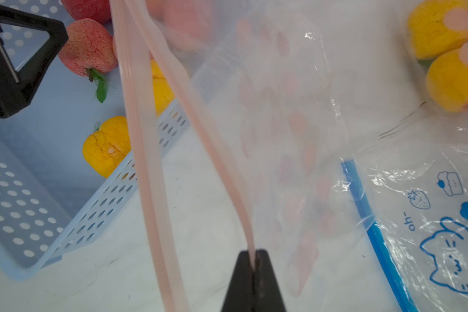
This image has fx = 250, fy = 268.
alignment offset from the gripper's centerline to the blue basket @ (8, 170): 28 centimeters to the left, 8 centimeters down.
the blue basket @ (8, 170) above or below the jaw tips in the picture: Above.
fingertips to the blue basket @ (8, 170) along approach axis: 16 centimeters.
